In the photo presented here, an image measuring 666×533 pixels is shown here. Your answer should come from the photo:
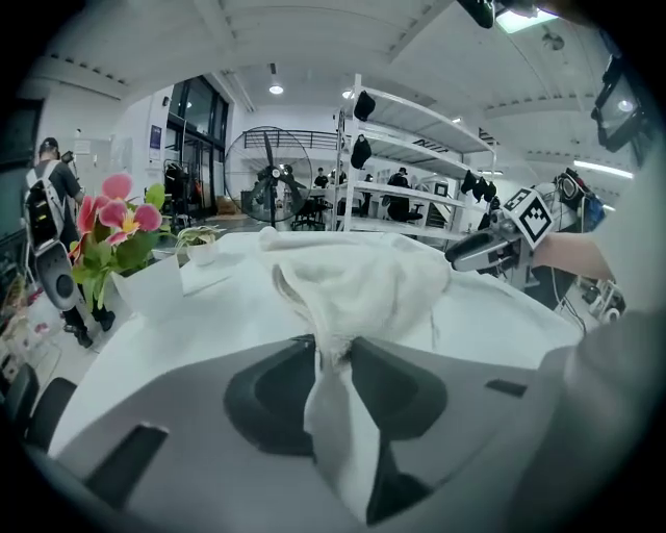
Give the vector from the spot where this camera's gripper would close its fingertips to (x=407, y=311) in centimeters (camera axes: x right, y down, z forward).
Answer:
(8.5, 0.7, 7.0)

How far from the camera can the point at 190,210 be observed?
300.5cm

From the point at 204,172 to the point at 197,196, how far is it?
47.80 inches

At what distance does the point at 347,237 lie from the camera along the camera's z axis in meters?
0.508

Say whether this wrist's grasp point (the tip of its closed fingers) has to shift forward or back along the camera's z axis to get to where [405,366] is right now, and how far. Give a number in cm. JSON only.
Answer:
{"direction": "back", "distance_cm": 4.6}

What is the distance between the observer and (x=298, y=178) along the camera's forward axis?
1.310 metres

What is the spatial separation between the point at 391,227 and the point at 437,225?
14.057ft

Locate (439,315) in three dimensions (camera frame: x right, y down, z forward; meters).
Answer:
(0.138, 0.068, 0.174)

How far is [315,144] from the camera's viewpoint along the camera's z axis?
587.7 cm

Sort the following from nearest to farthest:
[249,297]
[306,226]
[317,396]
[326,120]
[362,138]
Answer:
[317,396], [249,297], [362,138], [306,226], [326,120]

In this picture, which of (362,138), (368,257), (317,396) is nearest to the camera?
(317,396)

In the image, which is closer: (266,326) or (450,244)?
(266,326)

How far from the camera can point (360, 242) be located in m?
0.482

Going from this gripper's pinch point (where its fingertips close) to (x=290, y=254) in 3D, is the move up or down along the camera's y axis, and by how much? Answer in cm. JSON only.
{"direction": "up", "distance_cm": 7.2}

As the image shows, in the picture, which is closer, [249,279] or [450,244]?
[249,279]

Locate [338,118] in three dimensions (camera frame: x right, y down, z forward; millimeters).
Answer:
(73, -1623, 1385)

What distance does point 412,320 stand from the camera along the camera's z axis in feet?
0.551

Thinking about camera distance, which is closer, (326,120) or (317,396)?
(317,396)

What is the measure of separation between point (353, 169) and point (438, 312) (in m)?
1.278

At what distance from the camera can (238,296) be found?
188mm

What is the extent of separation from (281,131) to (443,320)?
1553mm

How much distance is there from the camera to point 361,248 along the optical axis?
0.401 m

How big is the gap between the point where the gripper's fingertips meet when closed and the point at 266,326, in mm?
85

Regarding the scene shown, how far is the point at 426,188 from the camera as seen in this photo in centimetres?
154.3

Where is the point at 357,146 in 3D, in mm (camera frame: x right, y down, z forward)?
(194, -900, 1038)

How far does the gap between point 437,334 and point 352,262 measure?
191 millimetres

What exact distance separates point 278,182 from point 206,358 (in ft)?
4.633
